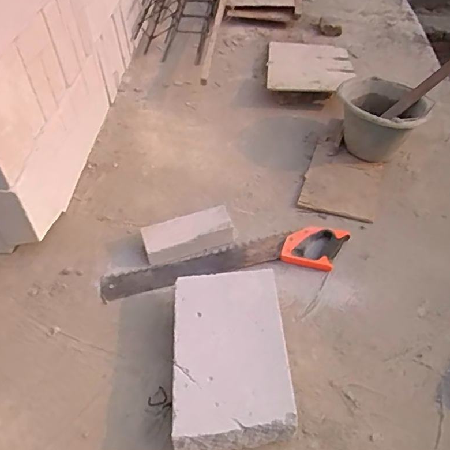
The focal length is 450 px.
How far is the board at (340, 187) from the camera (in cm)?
125.7
